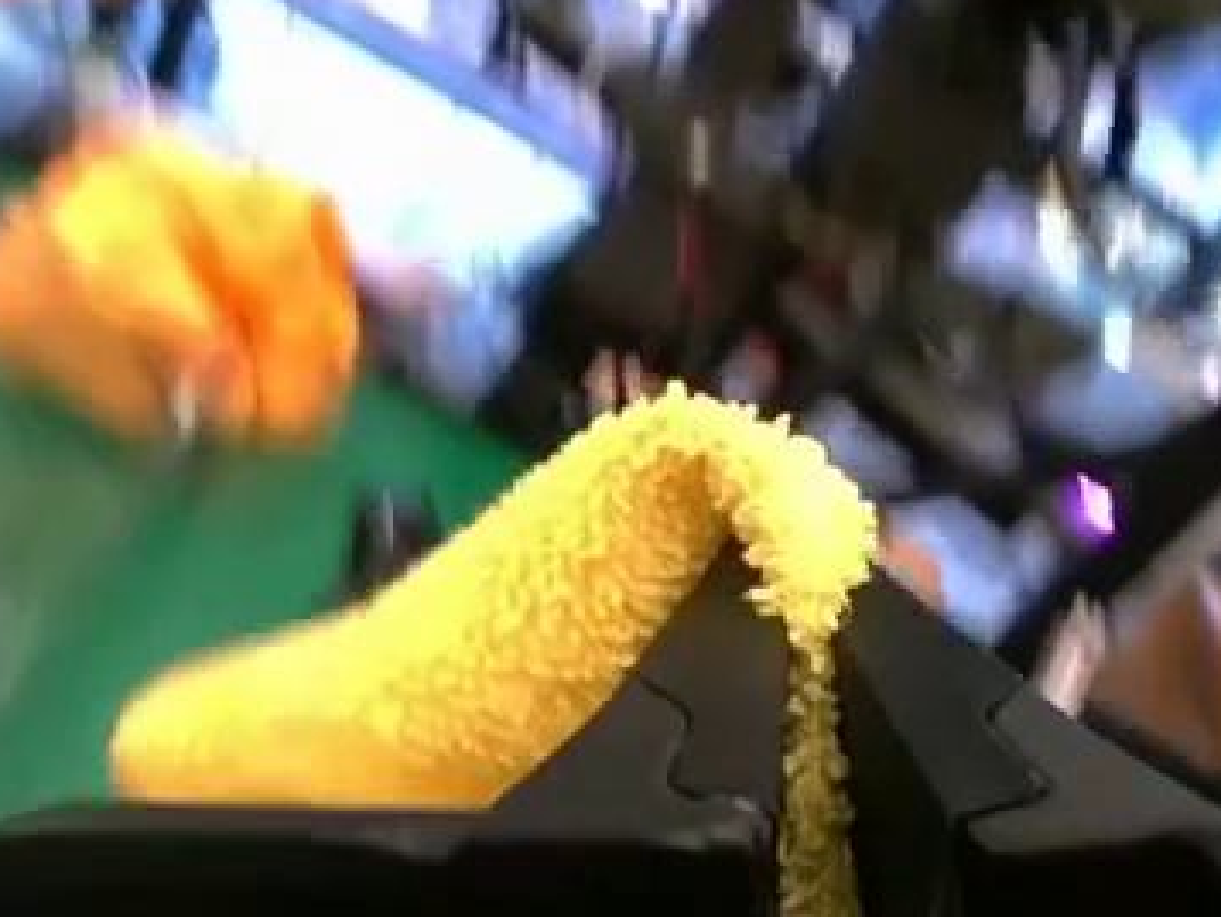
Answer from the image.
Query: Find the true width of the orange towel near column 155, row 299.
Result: Around 18.2 centimetres across.
